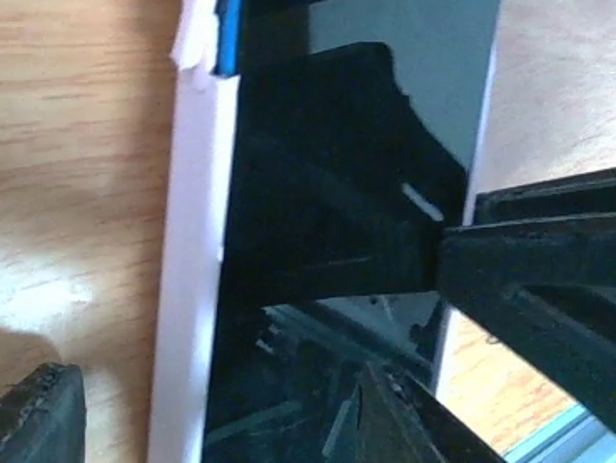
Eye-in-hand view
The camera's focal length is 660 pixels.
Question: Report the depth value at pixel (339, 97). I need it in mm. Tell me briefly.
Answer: The range from the camera to pixel (339, 97) is 108 mm.

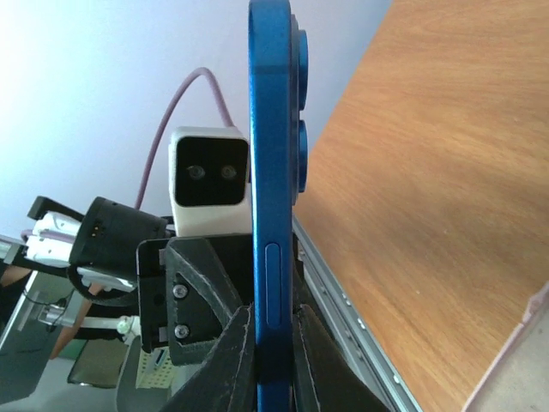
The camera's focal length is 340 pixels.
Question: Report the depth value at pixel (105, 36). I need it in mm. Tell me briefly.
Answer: The range from the camera to pixel (105, 36) is 567 mm.

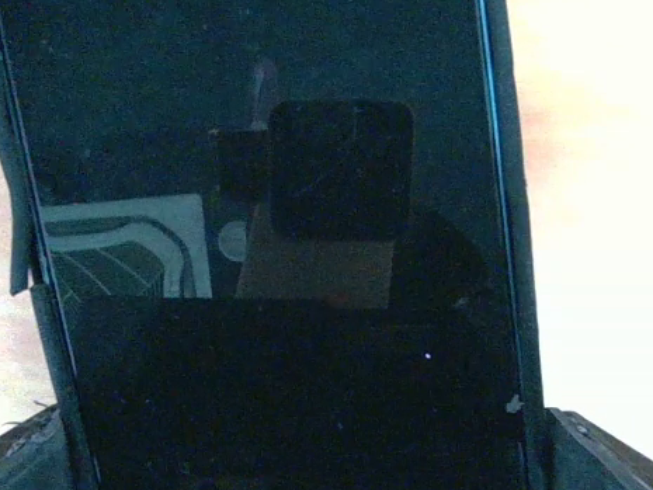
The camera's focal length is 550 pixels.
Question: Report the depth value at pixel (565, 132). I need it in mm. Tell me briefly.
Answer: The range from the camera to pixel (565, 132) is 95 mm.

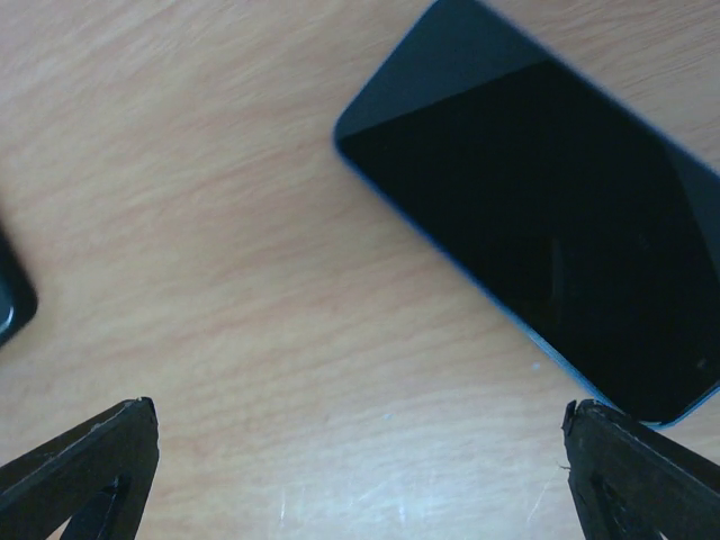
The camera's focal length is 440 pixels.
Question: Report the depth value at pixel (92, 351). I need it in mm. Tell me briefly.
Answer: The range from the camera to pixel (92, 351) is 213 mm.

